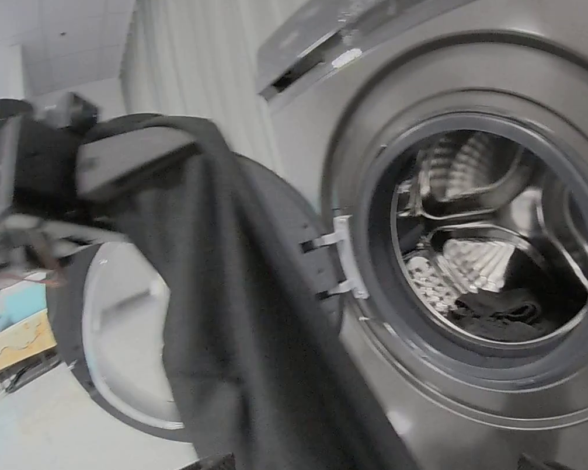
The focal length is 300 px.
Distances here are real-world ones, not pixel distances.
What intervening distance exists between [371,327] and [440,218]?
12.41 inches

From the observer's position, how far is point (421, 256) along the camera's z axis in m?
0.655

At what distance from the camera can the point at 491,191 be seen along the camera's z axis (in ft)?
1.633

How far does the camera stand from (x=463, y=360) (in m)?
0.332

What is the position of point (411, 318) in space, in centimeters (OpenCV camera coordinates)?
(17.2, 12.1, 41.4)

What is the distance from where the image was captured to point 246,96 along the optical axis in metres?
1.315

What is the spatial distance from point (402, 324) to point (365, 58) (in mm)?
352

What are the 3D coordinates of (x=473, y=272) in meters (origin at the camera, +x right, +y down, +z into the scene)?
(0.369, 0.066, 0.554)

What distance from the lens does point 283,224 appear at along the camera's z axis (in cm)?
42.7

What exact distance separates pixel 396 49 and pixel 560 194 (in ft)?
1.185

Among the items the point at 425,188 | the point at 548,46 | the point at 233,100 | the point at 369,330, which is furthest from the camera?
the point at 233,100

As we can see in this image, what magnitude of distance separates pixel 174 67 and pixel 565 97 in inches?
88.73

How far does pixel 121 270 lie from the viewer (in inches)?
15.17

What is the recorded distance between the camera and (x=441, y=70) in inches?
10.40

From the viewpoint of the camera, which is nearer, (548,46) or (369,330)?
(548,46)

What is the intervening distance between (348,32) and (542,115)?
0.231 meters

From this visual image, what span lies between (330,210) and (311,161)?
0.257 feet

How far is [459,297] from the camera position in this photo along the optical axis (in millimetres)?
473

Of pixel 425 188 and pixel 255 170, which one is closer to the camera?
pixel 255 170

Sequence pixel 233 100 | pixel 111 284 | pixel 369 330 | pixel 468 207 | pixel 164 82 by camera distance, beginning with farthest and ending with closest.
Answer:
pixel 164 82 > pixel 233 100 > pixel 468 207 > pixel 369 330 > pixel 111 284

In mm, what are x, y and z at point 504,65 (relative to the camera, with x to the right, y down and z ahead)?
(168, -159, 213)

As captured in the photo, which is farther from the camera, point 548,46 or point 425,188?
point 425,188

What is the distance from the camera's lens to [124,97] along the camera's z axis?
12.030 ft
